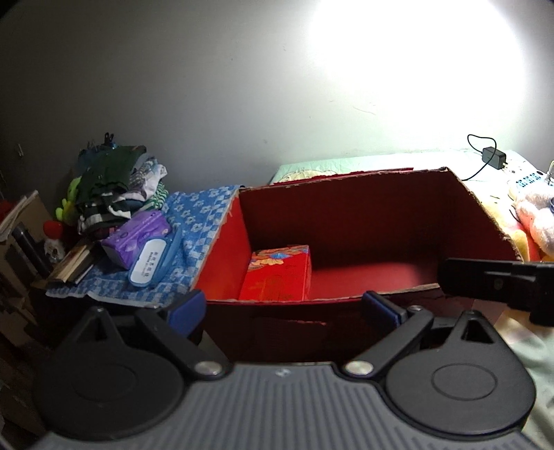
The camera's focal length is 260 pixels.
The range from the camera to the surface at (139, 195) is 60 centimeters.
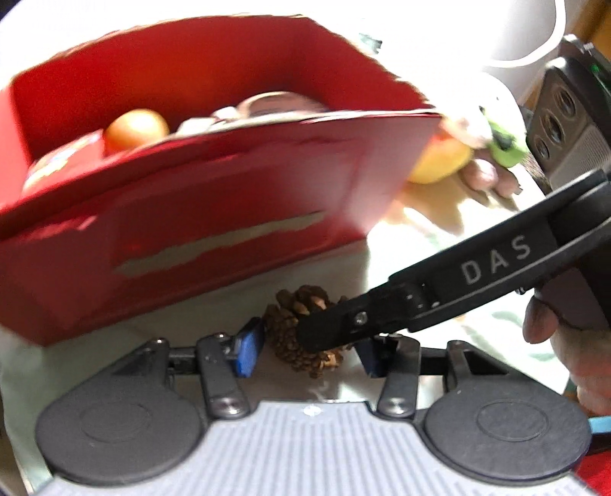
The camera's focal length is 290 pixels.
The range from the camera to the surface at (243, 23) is 18 centimeters.
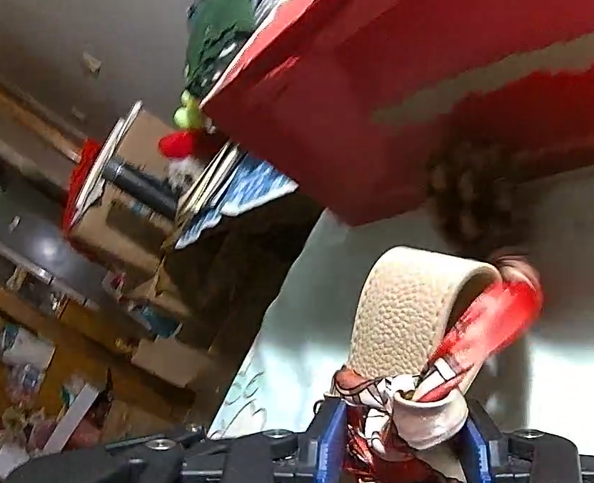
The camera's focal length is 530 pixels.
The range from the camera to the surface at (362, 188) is 32 centimeters.
